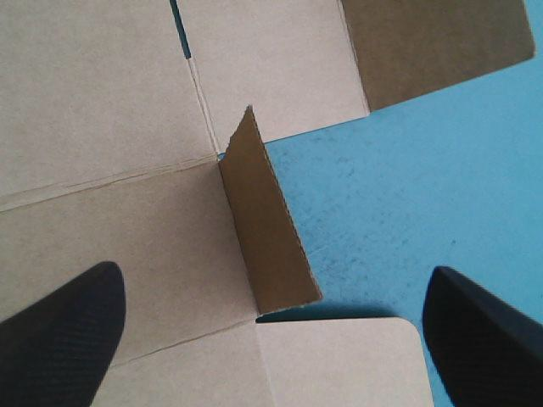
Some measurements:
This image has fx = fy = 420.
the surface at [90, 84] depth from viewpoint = 24.3 cm
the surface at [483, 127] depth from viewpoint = 28.9 cm
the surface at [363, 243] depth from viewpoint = 27.2 cm
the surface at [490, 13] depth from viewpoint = 20.1 cm
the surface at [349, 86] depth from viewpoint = 27.2 cm
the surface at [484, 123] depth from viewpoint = 28.9 cm
